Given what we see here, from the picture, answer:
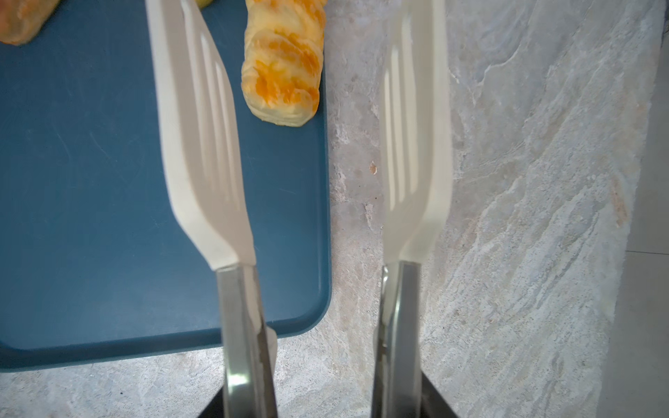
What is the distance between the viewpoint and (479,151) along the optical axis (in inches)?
9.75

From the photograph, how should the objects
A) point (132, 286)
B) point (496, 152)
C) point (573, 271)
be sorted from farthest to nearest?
1. point (573, 271)
2. point (496, 152)
3. point (132, 286)

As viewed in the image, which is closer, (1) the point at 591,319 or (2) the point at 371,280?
(2) the point at 371,280

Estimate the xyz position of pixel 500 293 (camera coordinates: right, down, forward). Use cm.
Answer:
(19.5, 6.9, 25.5)

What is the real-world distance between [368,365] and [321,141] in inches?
8.06

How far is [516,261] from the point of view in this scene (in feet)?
0.85

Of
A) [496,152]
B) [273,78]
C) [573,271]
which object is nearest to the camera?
[273,78]

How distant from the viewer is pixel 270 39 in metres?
0.16

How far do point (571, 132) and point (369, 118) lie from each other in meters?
0.24

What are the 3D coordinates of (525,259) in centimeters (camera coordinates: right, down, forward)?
(22.6, 3.5, 26.1)

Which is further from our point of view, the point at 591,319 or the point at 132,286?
the point at 591,319

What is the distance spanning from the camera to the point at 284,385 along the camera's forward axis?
0.708ft

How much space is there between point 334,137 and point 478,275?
203 mm

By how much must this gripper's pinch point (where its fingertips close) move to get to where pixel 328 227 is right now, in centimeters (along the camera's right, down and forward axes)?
(0.6, -4.9, 11.2)

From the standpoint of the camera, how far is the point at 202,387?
0.20 metres

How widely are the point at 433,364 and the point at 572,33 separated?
1.230 ft

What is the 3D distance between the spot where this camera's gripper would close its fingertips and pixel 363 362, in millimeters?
159

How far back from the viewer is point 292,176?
0.21 m

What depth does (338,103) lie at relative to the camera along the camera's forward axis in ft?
0.72

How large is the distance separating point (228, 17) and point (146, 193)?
15.1 centimetres

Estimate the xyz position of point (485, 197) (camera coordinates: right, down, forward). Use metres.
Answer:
(0.174, -0.028, 0.250)

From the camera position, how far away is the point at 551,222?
0.871ft

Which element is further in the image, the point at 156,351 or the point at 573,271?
the point at 573,271

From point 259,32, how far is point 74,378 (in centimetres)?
28.4

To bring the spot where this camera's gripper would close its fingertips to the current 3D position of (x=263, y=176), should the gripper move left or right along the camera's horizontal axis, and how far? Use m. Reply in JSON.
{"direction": "left", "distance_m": 0.050}

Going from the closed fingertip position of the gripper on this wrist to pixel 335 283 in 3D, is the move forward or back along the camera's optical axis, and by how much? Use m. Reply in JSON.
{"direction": "forward", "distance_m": 0.129}

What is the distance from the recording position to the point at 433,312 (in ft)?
0.79
